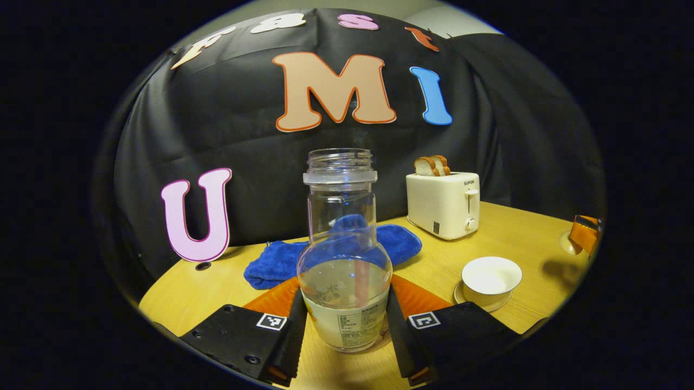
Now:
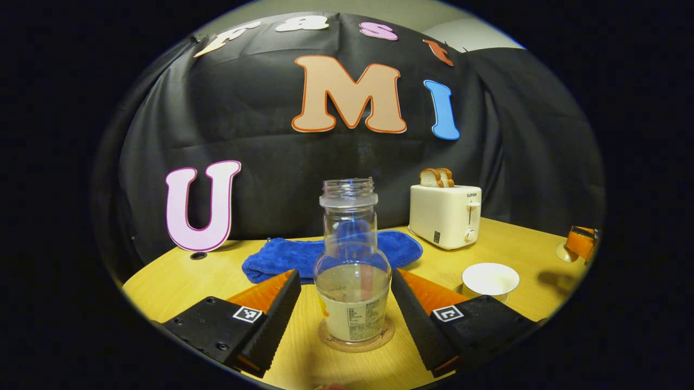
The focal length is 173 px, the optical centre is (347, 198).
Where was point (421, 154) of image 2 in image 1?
[413, 142]
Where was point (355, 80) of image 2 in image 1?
[338, 73]
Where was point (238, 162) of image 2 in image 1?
[228, 169]
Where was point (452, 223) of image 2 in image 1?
[452, 212]
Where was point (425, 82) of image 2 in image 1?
[411, 69]
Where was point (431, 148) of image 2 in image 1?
[423, 135]
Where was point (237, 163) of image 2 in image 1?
[228, 170]
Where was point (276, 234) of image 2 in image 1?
[274, 237]
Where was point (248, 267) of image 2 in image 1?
[250, 275]
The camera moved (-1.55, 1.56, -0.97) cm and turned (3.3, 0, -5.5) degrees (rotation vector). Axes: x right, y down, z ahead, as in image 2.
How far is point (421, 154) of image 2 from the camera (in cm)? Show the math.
Match in image 1: (413, 142)
Lens distortion: too large to triangulate
Depth by eye ~ 56.9 cm
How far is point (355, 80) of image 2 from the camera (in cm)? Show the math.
Match in image 1: (338, 73)
Lens distortion: too large to triangulate
Depth by eye ~ 42.7 cm
